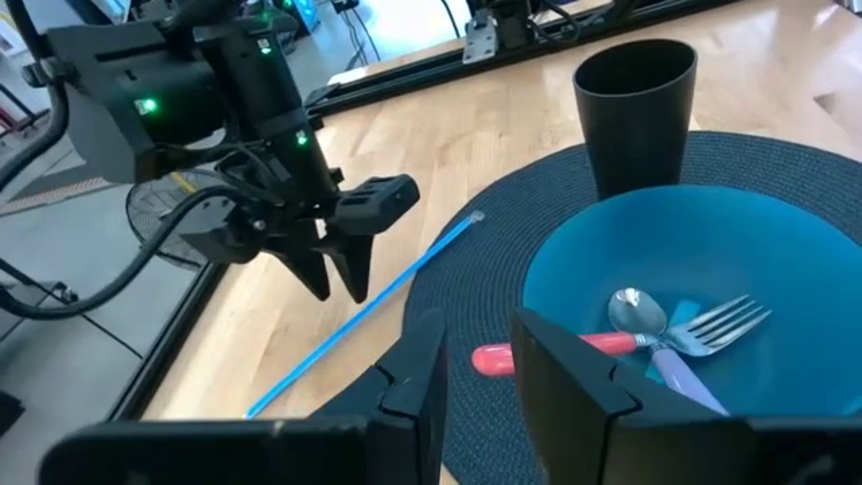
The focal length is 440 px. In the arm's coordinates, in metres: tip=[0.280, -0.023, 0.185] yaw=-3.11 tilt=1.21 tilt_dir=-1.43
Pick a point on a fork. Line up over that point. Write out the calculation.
Fork: pixel (714, 324)
Going straight down, the gripper lands: below the image
Gap right in the image ≈ 0.120 m
Gap up in the image ≈ 0.102 m
Image right, in the arm's axes = (cos(yaw), sin(yaw)) = (cos(-3.11), sin(-3.11)) = (-1.000, -0.032)
Image up, in the arm's axes = (-sin(yaw), cos(yaw)) = (0.032, -1.000)
Move = gap right * image right + gap up * image up = 0.120 * (-1.000, -0.032) + 0.102 * (0.032, -1.000) = (-0.117, -0.106) m
Goal = tip + move = (0.280, -0.023) + (-0.117, -0.106) = (0.163, -0.129) m
Length of the move = sqrt((-0.117)^2 + (-0.106)^2) = 0.158 m
Lined up before moving (within 0.02 m)? 0.158 >= 0.02, so no
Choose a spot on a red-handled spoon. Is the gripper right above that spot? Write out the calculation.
Red-handled spoon: pixel (618, 344)
Going straight down, the gripper lands: below the image
Gap right in the image ≈ 0.057 m
Gap up in the image ≈ 0.079 m
Image right, in the arm's axes = (cos(yaw), sin(yaw)) = (cos(-3.11), sin(-3.11)) = (-1.000, -0.032)
Image up, in the arm's axes = (-sin(yaw), cos(yaw)) = (0.032, -1.000)
Move = gap right * image right + gap up * image up = 0.057 * (-1.000, -0.032) + 0.079 * (0.032, -1.000) = (-0.054, -0.081) m
Goal = tip + move = (0.280, -0.023) + (-0.054, -0.081) = (0.226, -0.104) m
Length of the move = sqrt((-0.054)^2 + (-0.081)^2) = 0.097 m
Lined up (within 0.02 m)? 0.097 >= 0.02, so no
